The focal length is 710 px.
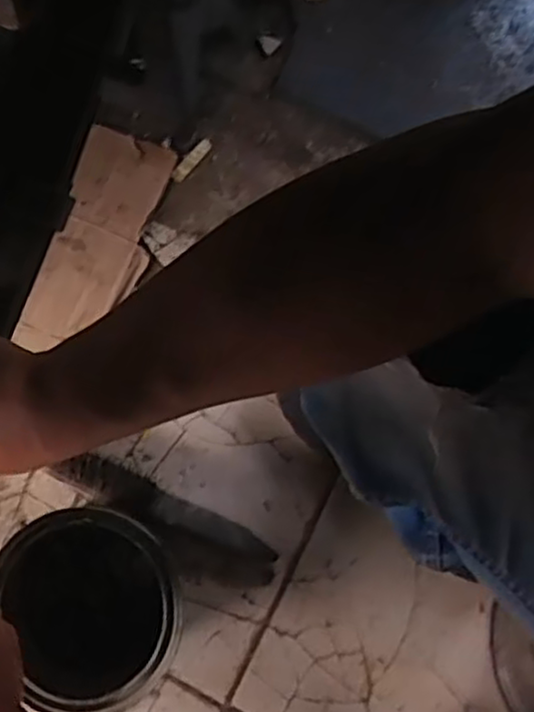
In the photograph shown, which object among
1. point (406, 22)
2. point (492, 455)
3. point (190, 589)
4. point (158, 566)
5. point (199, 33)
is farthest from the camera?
point (406, 22)

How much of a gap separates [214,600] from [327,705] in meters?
0.134

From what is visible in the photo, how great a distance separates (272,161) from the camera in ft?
2.606

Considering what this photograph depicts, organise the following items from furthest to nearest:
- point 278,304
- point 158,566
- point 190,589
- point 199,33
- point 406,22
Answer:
point 406,22 → point 199,33 → point 190,589 → point 158,566 → point 278,304

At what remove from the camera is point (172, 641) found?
53.3cm

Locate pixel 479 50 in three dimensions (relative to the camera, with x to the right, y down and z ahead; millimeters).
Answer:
(223, -340, 845)

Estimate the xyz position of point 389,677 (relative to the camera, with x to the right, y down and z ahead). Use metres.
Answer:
(0.102, 0.292, 0.692)

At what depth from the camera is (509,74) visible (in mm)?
844

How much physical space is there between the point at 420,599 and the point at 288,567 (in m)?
0.124

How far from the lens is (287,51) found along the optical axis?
2.670 feet

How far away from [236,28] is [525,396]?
2.012 ft

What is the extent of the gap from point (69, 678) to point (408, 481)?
40.6 centimetres

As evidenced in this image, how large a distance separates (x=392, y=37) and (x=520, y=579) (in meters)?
0.634

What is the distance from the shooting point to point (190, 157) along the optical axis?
784 mm

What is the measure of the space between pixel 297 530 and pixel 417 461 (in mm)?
363

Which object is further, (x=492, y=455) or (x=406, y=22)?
(x=406, y=22)

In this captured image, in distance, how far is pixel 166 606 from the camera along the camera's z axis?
532 millimetres

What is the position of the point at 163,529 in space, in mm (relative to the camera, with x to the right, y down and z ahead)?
(-104, 164, 673)

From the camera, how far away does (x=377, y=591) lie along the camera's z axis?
710 millimetres

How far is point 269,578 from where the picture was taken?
696 millimetres

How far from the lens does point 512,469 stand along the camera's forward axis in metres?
0.360

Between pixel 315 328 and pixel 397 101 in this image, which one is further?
pixel 397 101

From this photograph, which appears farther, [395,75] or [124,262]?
[395,75]
